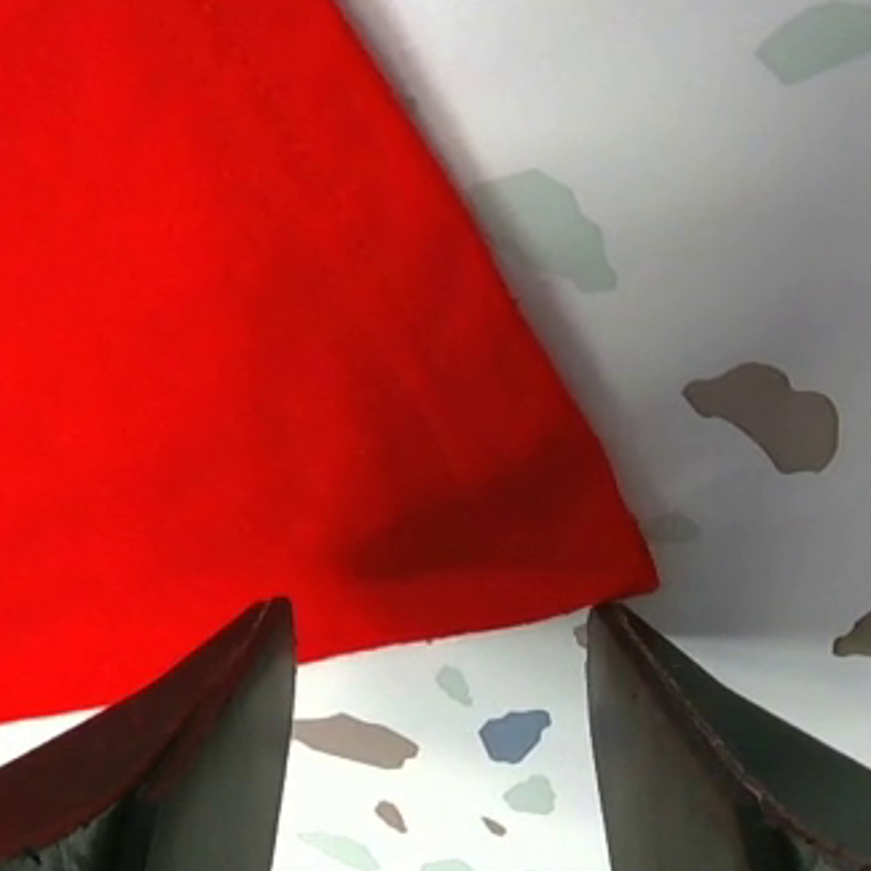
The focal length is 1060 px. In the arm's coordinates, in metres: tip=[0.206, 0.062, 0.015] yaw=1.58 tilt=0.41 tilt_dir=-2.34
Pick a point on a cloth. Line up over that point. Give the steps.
Cloth: at (41, 312)
Where the gripper would land: (453, 591)
Gap right in the image ≈ -0.060 m
Gap up in the image ≈ 0.037 m
Image right, in the arm's axes = (cos(yaw), sin(yaw)) = (cos(1.58), sin(1.58)) = (-0.009, 1.000)
Image up, in the arm's axes = (-sin(yaw), cos(yaw)) = (-1.000, -0.009)
Move = gap right × image right + gap up × image up = -0.060 × (-0.009, 1.000) + 0.037 × (-1.000, -0.009) = (-0.036, -0.060) m
Goal = tip + move = (0.206, 0.062) + (-0.036, -0.060) = (0.170, 0.002) m
Length of the move = √((-0.036)² + (-0.060)²) = 0.070 m
Already lined up (within 0.02 m)? 0.070 ≥ 0.02, so no
